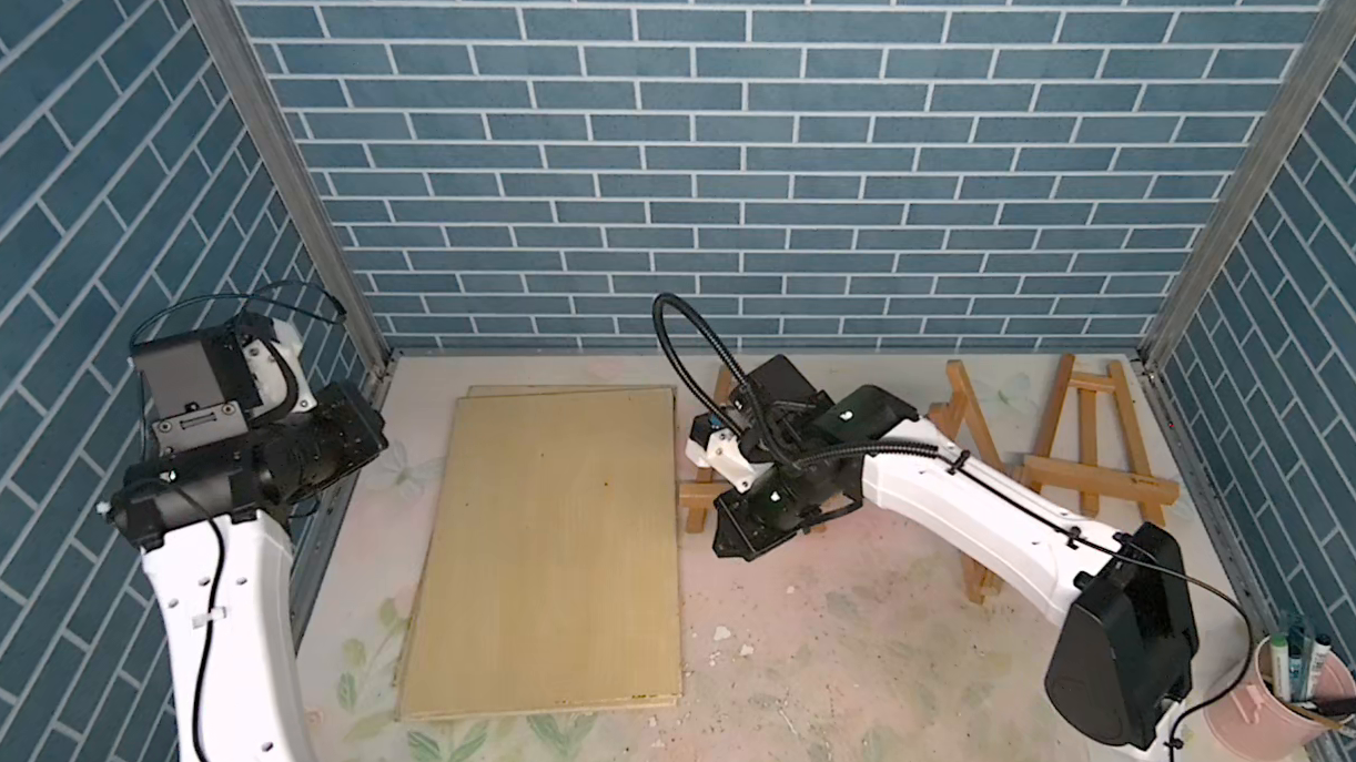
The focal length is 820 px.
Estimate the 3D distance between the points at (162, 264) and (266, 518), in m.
0.480
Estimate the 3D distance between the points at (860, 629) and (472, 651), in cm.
44.2
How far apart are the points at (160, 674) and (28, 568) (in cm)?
19.4
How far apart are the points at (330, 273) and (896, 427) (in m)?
0.866
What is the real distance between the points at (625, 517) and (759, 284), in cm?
39.2
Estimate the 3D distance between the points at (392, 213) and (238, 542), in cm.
74.0
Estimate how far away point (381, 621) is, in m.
0.959
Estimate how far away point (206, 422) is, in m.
0.522
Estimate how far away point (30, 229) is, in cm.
64.7
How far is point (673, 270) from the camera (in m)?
1.152
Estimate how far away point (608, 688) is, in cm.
88.4
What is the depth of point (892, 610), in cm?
96.5
